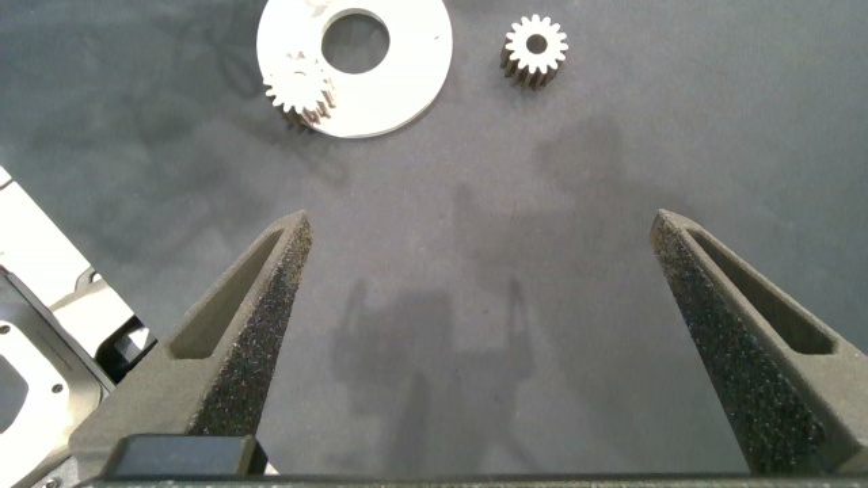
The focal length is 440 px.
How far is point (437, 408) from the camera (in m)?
0.294
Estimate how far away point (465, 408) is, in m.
0.294
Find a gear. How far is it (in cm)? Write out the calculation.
Pixel: (535, 48)
Opposite edges: (506, 33), (559, 67)
Size in pixels = √((559 − 506)² + (67 − 33)²) = 63 px
Actual size ≈ 4.1 cm
Distance = focal length × actual size / size in pixels = 440 × 4.1 / 63 = 28.6 cm
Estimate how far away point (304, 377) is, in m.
0.294
